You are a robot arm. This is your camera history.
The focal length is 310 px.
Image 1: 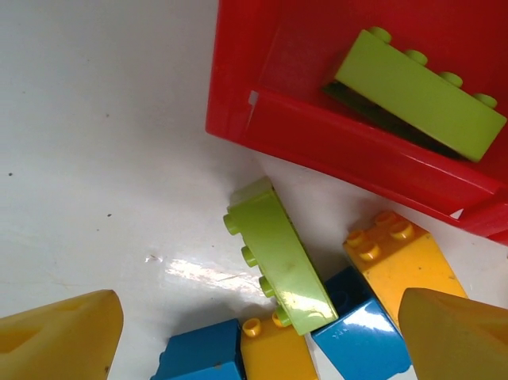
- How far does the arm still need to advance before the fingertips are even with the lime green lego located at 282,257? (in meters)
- 0.032 metres.
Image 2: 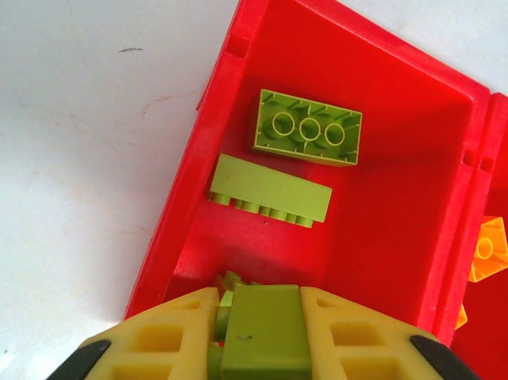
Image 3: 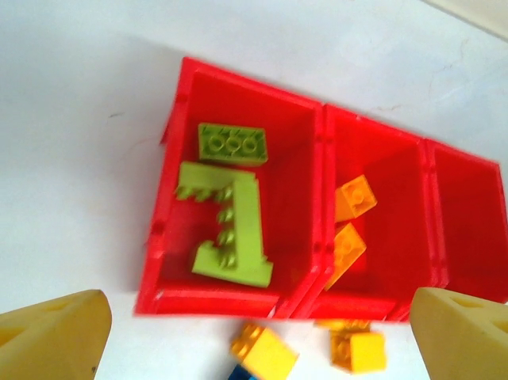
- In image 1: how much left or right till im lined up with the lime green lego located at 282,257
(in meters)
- Right: 0.009 metres.
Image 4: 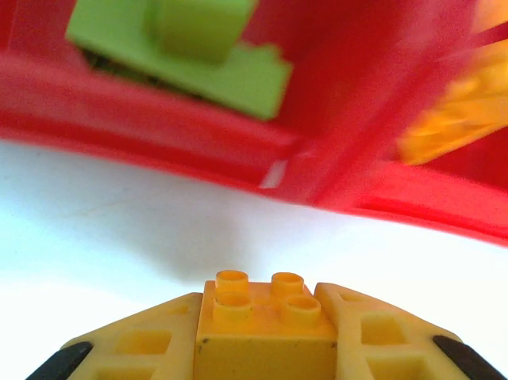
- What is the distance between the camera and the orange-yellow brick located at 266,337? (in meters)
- 0.061 metres.
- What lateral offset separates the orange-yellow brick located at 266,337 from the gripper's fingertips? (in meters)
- Right: 0.001 metres.
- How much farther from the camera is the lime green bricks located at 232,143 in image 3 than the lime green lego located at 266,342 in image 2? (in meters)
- 0.219 metres.
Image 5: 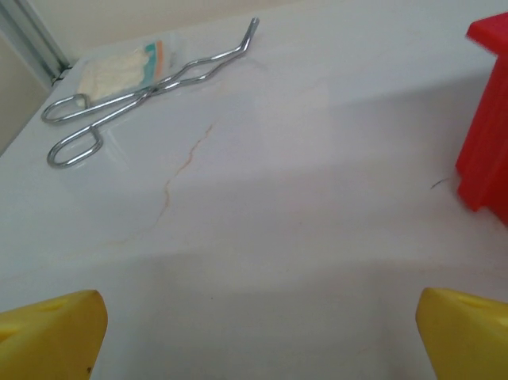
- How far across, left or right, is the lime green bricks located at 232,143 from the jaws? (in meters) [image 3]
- Left: 0.024 metres.
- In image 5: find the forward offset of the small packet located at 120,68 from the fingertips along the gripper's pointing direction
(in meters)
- 0.290 metres.
